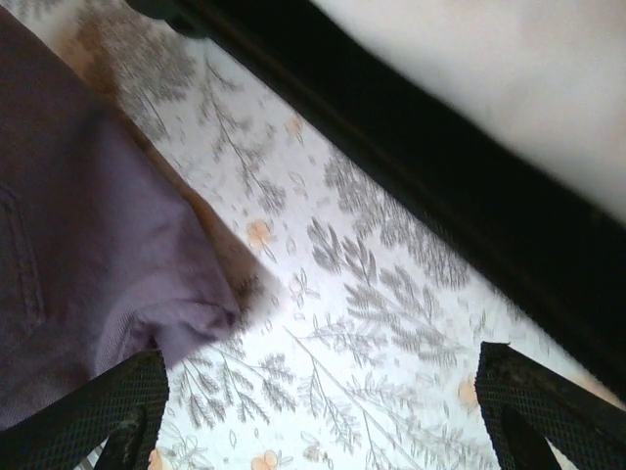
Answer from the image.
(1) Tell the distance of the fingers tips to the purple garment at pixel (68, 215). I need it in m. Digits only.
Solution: 0.191
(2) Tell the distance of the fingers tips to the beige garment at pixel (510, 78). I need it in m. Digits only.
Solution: 0.110
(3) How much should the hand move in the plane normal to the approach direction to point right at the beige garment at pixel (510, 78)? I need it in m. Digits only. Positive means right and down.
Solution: 0.063, -0.063
